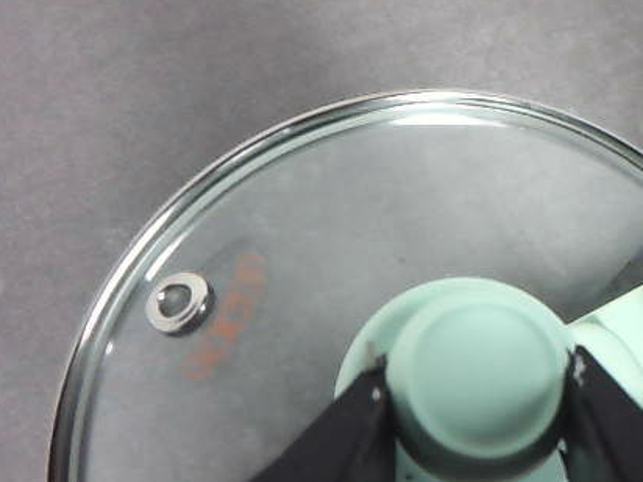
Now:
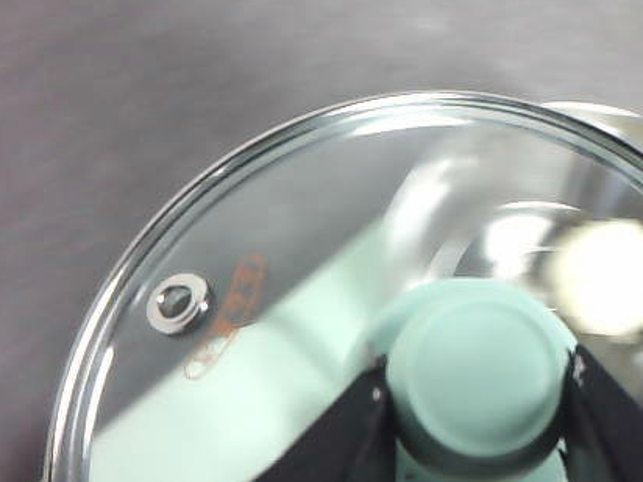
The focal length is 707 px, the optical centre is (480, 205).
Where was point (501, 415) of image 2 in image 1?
moved
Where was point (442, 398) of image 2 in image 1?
moved
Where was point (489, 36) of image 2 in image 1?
out of view
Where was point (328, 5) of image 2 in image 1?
[640, 50]
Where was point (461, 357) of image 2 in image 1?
moved
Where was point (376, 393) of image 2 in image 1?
on the gripper
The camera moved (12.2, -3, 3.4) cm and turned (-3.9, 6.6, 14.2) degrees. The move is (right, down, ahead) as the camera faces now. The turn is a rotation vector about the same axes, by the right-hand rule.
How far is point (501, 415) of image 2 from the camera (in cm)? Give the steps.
Same point in image 1: it moved, so can't triangulate
Depth ≈ 10.3 cm
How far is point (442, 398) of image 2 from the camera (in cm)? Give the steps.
Same point in image 1: it moved, so can't triangulate
Depth ≈ 10.4 cm
